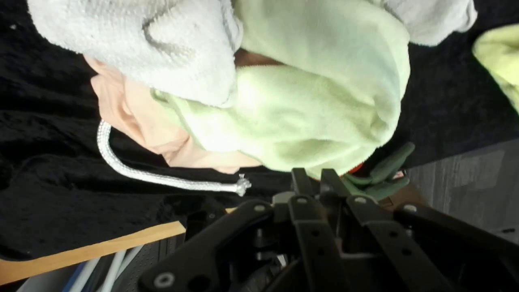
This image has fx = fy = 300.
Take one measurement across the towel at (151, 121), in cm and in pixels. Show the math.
True span ≈ 19.1 cm
Opposite edges: (91, 80), (228, 173)
Apparent span = √((228 - 91)² + (173 - 80)²) = 166 px
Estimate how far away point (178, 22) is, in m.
0.209
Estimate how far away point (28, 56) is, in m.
0.321
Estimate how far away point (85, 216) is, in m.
0.474
